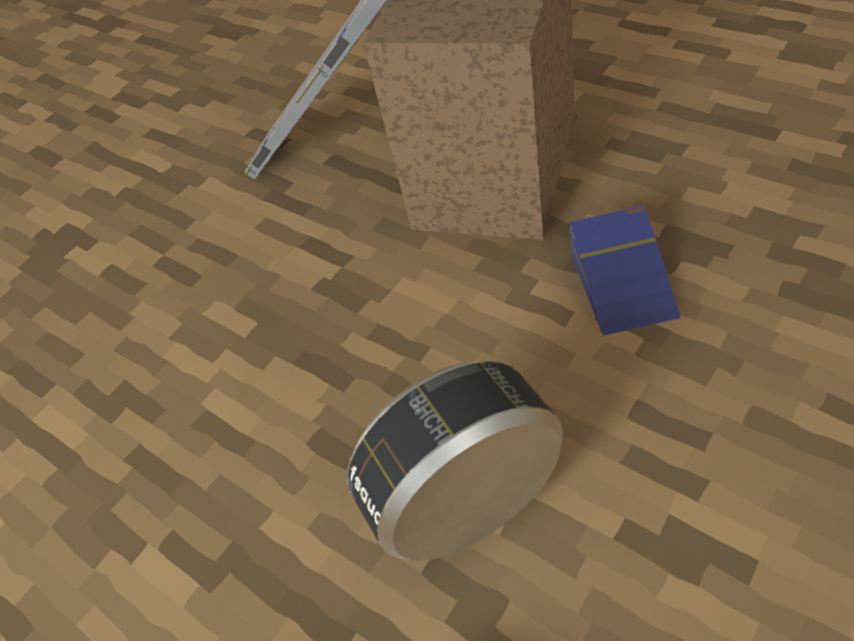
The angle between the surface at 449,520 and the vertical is 0 deg.
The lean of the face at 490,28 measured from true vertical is 90 deg.
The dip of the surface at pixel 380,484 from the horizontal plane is 48 deg.
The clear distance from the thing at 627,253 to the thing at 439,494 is 75 millimeters.
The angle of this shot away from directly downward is 39 deg.
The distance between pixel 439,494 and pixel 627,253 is 182 millimeters.
